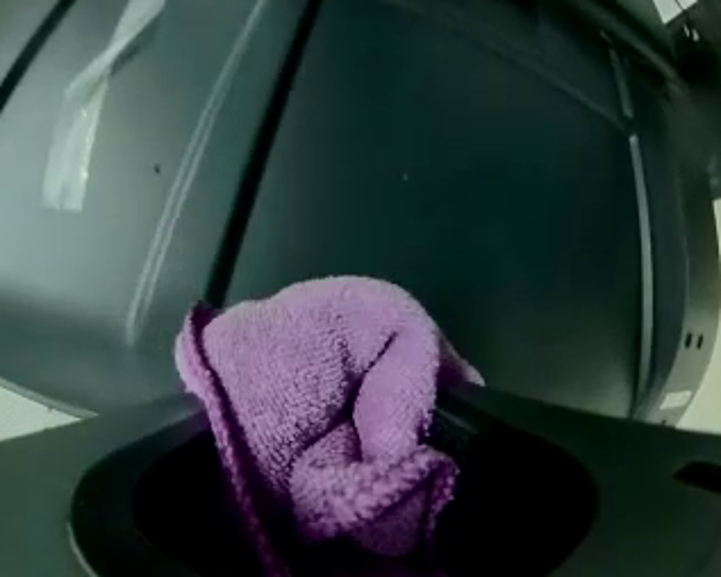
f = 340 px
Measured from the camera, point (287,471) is 0.08 metres away.
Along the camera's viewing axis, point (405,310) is 0.09 metres out.
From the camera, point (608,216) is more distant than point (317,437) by 0.16 metres.
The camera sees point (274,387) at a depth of 0.08 metres.
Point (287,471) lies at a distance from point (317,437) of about 0.01 metres.
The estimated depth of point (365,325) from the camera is 0.08 metres.
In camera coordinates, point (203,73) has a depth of 0.14 metres.
